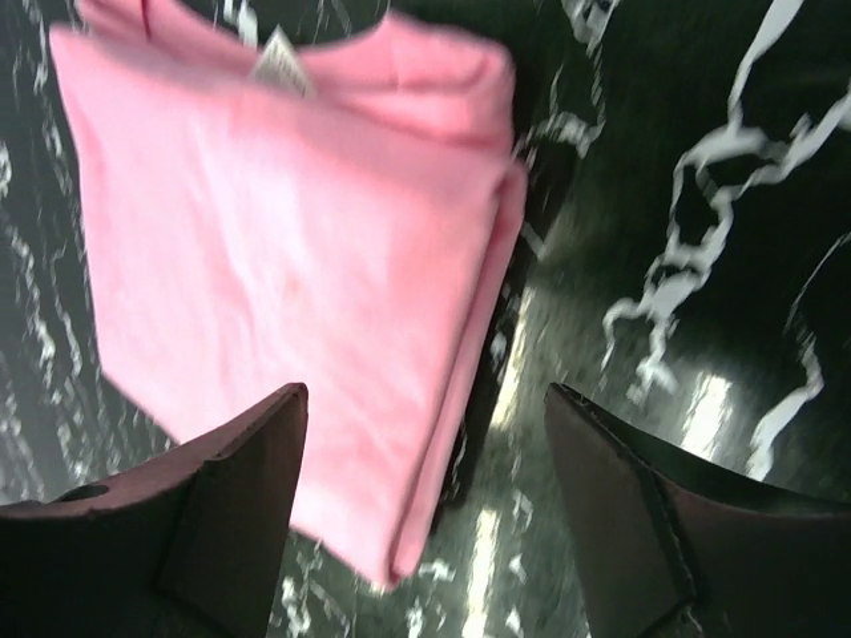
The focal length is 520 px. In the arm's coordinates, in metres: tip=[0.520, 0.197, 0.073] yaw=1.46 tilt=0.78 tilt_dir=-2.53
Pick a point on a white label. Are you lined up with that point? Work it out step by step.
White label: at (279, 67)
Where the gripper would land if lowered vertically: (511, 334)
Gap right in the picture ≈ -0.100 m
Gap up in the picture ≈ 0.099 m
Picture right, in the arm's axes = (cos(yaw), sin(yaw)) = (cos(1.46), sin(1.46)) = (0.111, 0.994)
Picture up, in the arm's axes = (-sin(yaw), cos(yaw)) = (-0.994, 0.111)
Move = gap right × picture right + gap up × picture up = -0.100 × (0.111, 0.994) + 0.099 × (-0.994, 0.111) = (-0.110, -0.088) m
Target = tip + move = (0.520, 0.197) + (-0.110, -0.088) = (0.410, 0.109) m
Length of the move = √((-0.110)² + (-0.088)²) = 0.141 m
Lined up (within 0.02 m)? 0.141 ≥ 0.02, so no
